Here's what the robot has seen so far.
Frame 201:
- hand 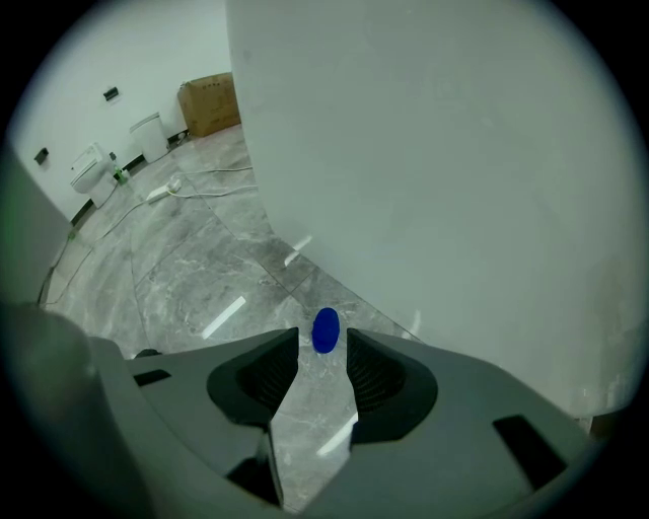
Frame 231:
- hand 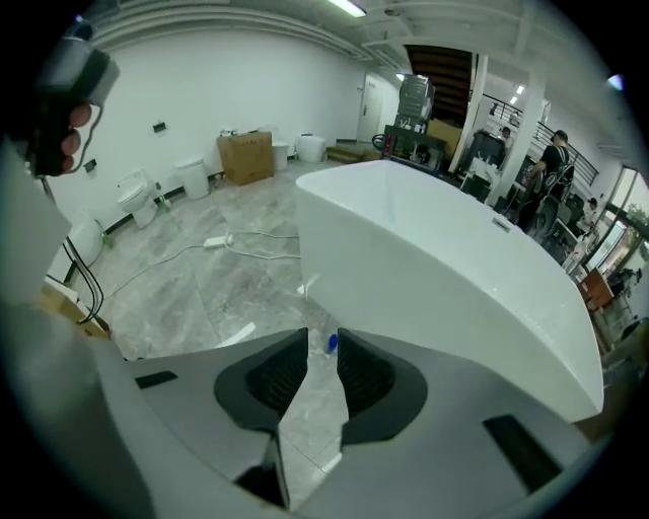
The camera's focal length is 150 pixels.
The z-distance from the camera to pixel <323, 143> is 100 inches.
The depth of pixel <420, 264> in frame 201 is 7 inches.
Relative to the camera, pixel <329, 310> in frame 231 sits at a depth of 28 inches.
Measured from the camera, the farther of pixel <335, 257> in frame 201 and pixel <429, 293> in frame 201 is pixel <335, 257> in frame 201.
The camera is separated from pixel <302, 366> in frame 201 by 11 inches.
